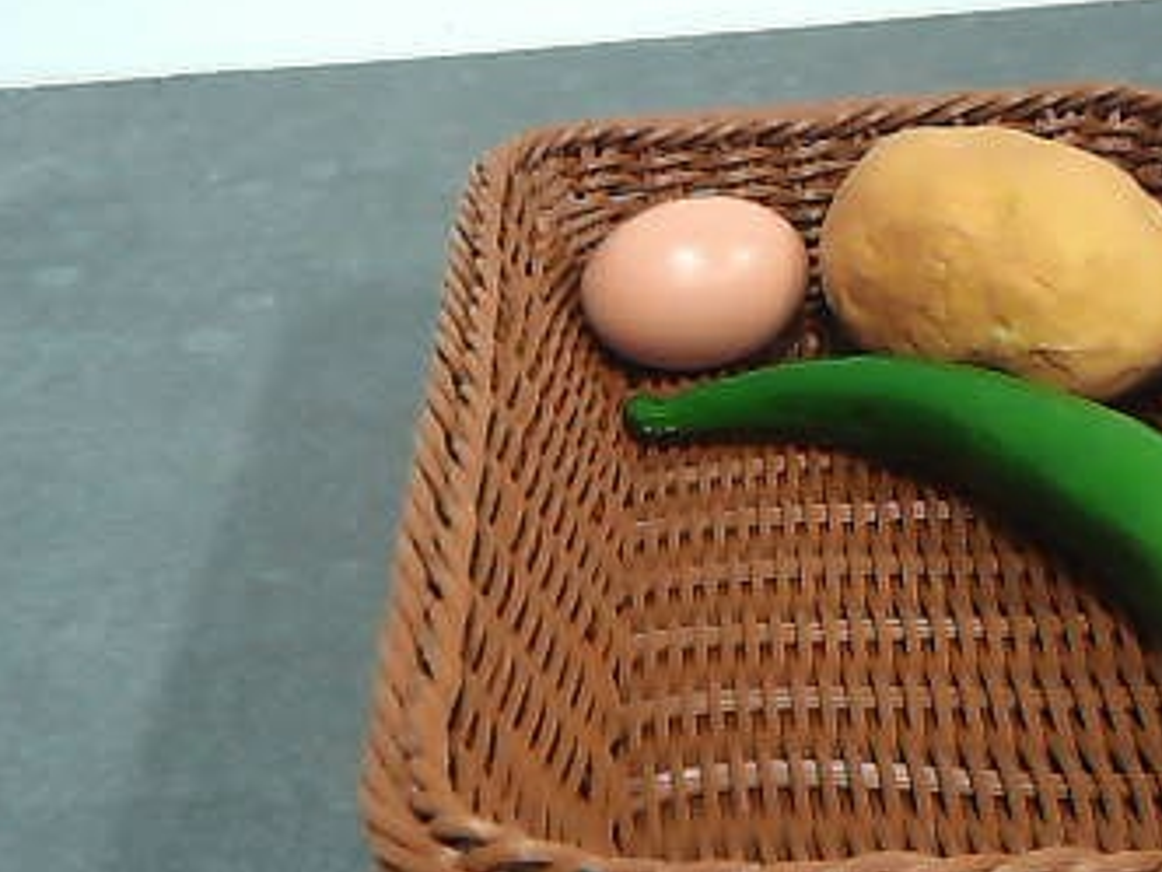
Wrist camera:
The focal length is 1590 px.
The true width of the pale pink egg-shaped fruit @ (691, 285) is 5.6 centimetres.
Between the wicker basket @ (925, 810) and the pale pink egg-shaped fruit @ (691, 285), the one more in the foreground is the wicker basket.
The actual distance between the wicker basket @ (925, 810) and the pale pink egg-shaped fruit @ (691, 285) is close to 16.1 centimetres.
